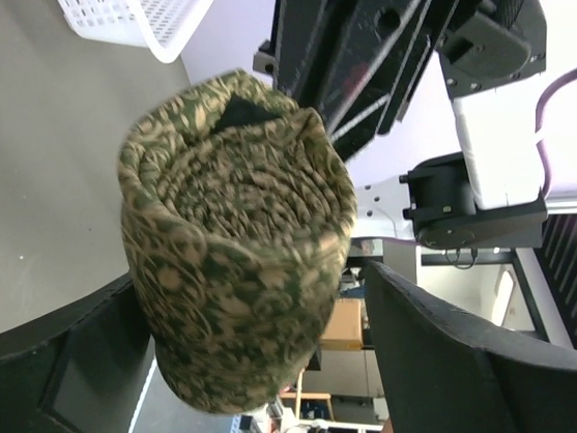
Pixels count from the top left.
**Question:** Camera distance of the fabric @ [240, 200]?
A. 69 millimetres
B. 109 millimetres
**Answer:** B

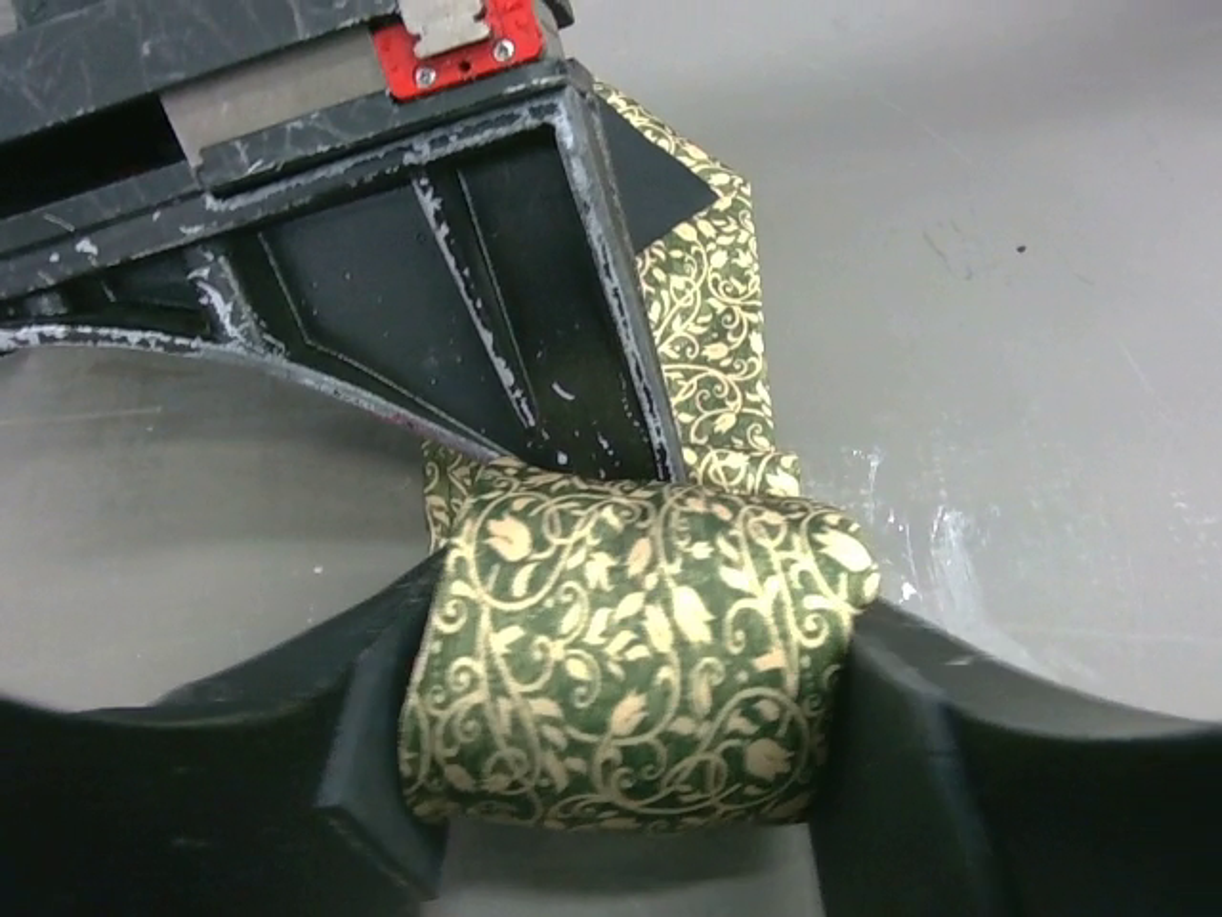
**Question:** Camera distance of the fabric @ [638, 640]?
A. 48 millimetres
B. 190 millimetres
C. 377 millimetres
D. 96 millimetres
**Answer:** D

